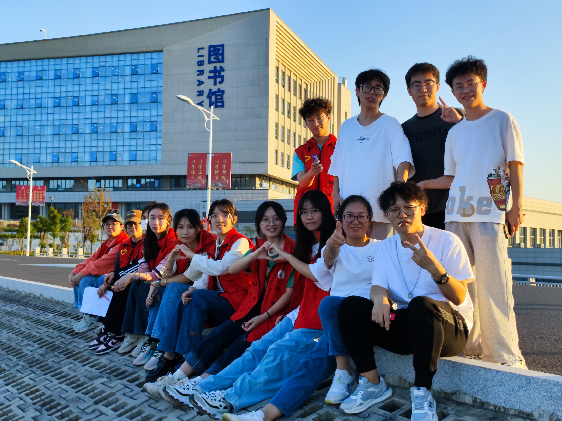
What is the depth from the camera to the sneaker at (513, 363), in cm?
197.9
